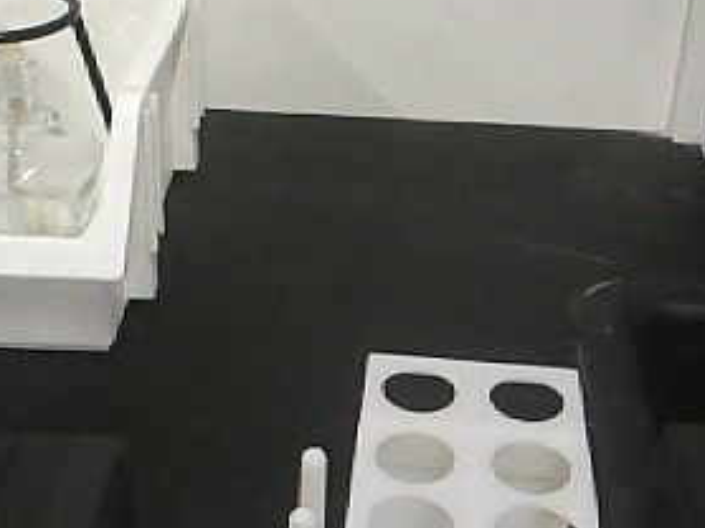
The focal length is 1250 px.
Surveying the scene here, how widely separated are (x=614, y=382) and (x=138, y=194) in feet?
0.745

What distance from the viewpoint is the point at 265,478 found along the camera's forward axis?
0.504m

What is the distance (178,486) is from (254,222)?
211 millimetres

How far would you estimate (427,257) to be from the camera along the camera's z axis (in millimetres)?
650

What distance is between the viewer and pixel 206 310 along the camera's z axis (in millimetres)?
603

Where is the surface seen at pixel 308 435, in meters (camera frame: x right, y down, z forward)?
(-0.018, 0.071, 0.528)

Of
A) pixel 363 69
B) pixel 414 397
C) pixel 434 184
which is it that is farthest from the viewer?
pixel 363 69

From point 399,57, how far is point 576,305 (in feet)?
0.772

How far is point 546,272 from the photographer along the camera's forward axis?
0.641 metres

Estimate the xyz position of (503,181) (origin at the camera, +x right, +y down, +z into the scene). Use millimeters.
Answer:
(88, -48, 726)

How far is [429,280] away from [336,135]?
174 mm

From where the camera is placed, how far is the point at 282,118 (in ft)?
2.600

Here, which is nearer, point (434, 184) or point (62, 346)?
point (62, 346)

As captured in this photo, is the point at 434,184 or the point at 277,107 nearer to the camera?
the point at 434,184

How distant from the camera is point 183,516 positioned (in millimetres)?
485

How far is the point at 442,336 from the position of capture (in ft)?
1.939

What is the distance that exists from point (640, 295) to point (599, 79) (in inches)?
8.02

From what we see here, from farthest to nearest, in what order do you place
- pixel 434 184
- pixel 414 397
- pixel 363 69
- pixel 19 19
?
pixel 363 69, pixel 434 184, pixel 19 19, pixel 414 397

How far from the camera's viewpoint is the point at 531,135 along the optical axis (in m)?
0.781

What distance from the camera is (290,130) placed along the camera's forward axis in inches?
30.64

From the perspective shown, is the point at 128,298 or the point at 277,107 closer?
the point at 128,298

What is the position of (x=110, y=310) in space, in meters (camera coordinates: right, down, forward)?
(-0.106, 0.020, 0.559)
